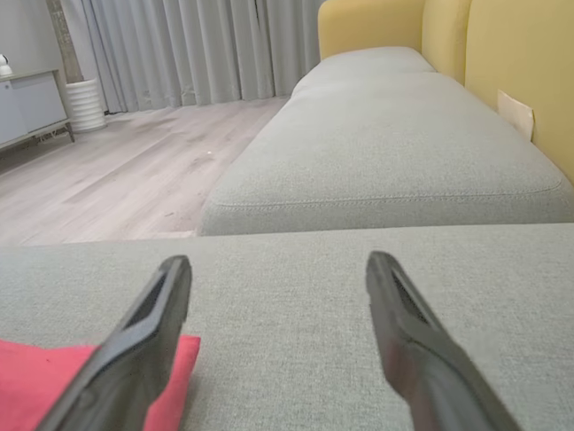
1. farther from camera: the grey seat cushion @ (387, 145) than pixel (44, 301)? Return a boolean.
true
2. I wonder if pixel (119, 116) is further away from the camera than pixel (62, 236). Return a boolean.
true
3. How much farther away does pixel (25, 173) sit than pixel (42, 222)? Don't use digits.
seventy-six centimetres
